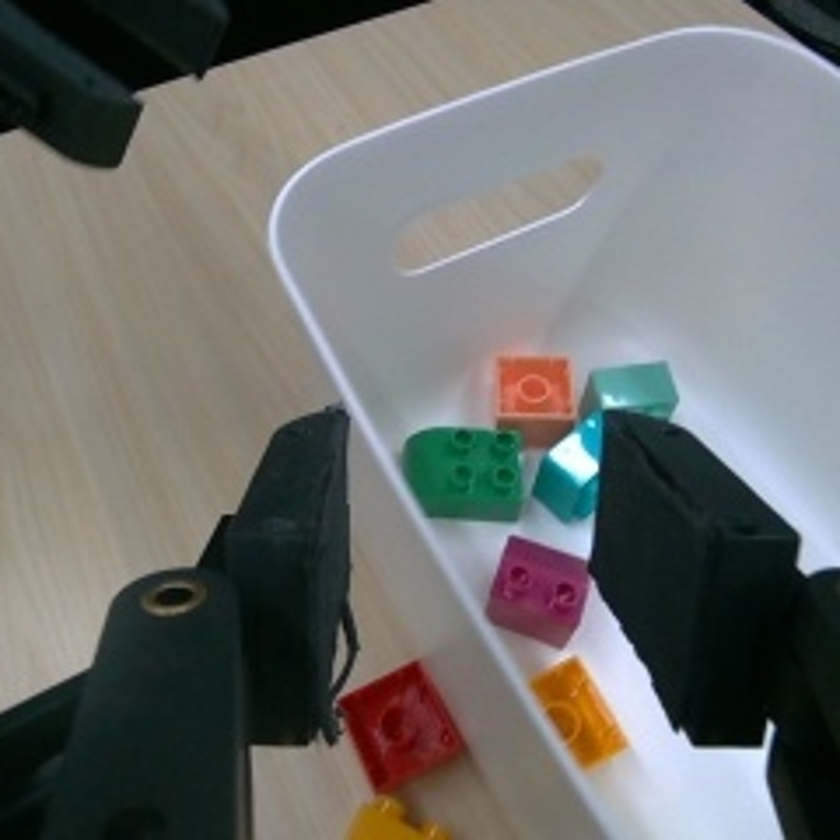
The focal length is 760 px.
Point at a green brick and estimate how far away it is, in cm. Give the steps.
Location: (467, 470)
Edges: (463, 428), (463, 519)
Size in pixels = 519 - 428 = 91 px
Actual size ~ 3.6 cm
Distance from the camera = focal length * actual size / size in pixels = 760 * 3.6 / 91 = 30.1 cm
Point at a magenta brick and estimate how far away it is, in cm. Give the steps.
Location: (544, 586)
Edges: (494, 577), (584, 607)
Size in pixels = sqrt((584 - 494)**2 + (607 - 577)**2) = 95 px
Actual size ~ 3.1 cm
Distance from the camera = focal length * actual size / size in pixels = 760 * 3.1 / 95 = 24.8 cm
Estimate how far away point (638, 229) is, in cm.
29.7
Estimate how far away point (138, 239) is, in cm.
39.3
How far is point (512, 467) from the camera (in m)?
0.293
